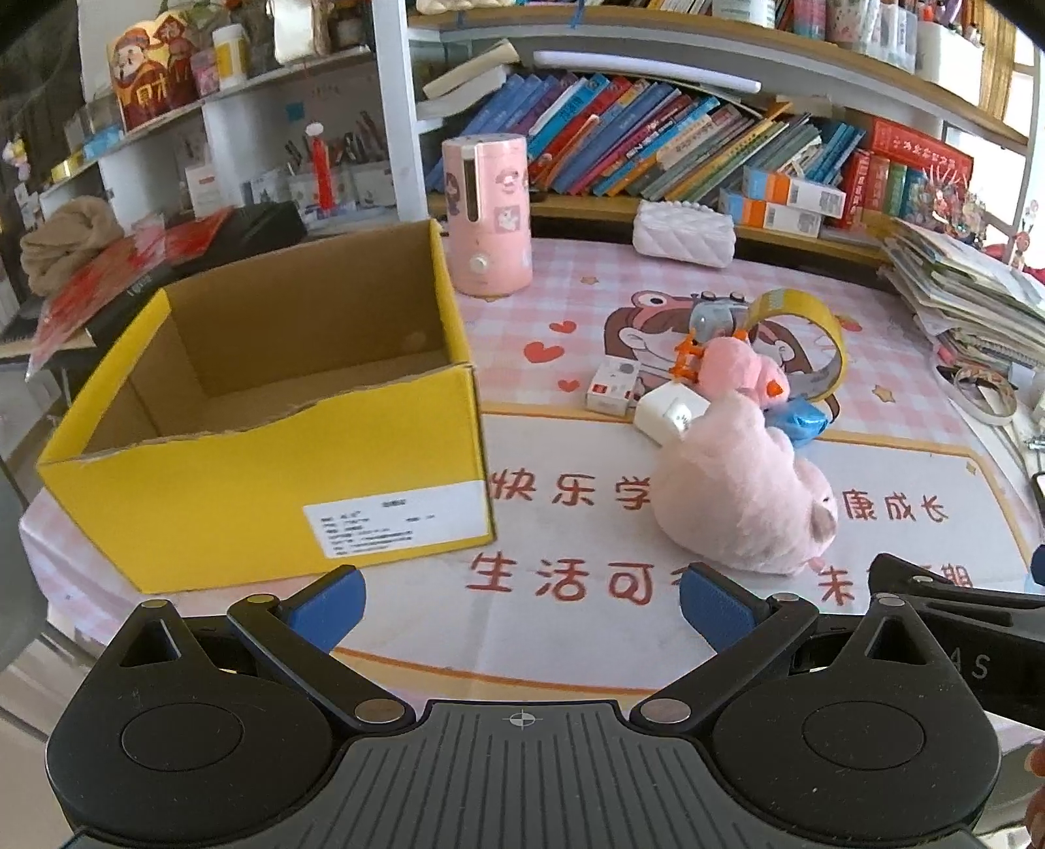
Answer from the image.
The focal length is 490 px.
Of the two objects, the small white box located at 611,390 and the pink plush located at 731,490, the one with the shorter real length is the small white box.
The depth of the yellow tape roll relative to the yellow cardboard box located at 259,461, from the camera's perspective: farther.
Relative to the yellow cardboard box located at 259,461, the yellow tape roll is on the right in the image.
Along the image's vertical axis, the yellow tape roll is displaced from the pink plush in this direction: up.
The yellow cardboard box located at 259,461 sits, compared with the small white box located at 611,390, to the left in the photo.
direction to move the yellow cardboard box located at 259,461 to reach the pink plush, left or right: right
